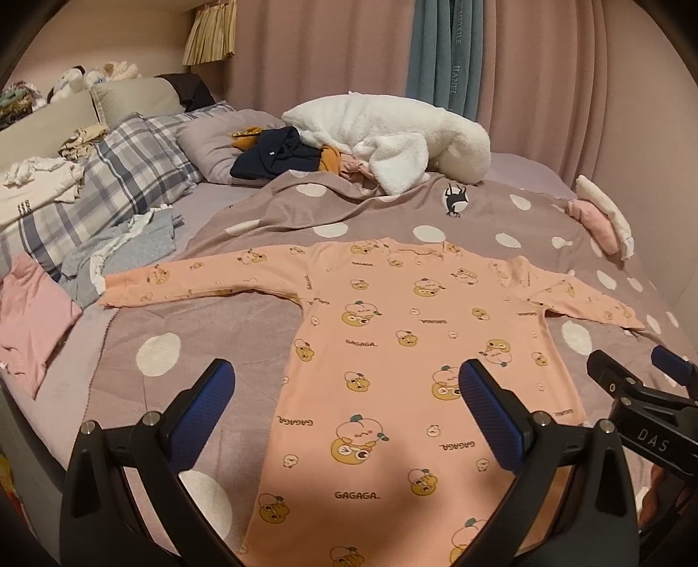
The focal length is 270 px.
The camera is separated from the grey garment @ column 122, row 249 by 15 in.
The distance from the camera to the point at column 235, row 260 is 16 in.
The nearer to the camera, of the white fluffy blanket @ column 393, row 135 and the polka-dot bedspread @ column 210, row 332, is the polka-dot bedspread.
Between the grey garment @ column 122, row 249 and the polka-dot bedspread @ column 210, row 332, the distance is 13 in.
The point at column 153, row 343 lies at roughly 10 in from the camera.
